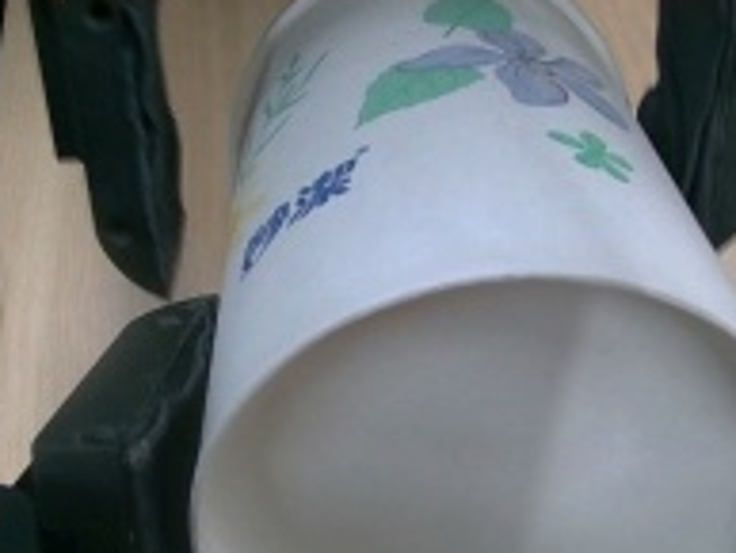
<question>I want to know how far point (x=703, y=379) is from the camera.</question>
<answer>About 6.2 cm from the camera.</answer>
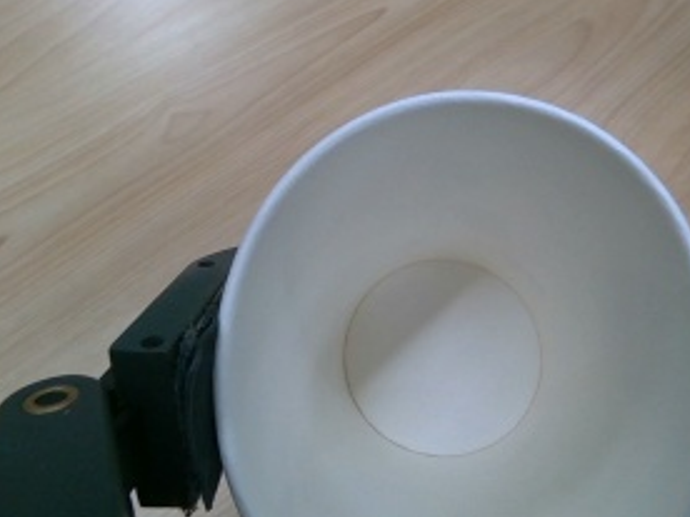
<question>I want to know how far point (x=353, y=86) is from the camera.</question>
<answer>About 22.4 cm from the camera.</answer>
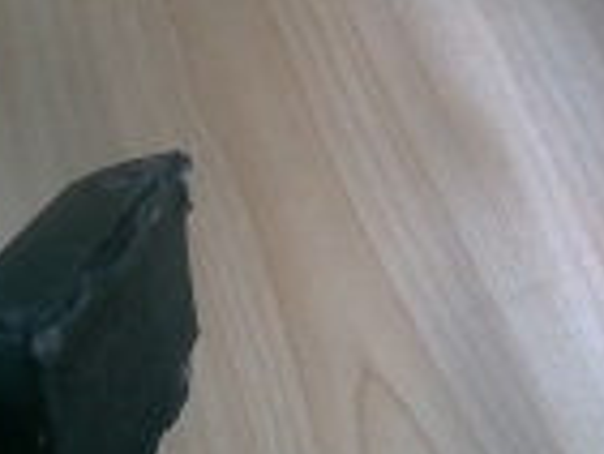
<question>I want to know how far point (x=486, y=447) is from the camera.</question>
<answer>About 17.0 cm from the camera.</answer>
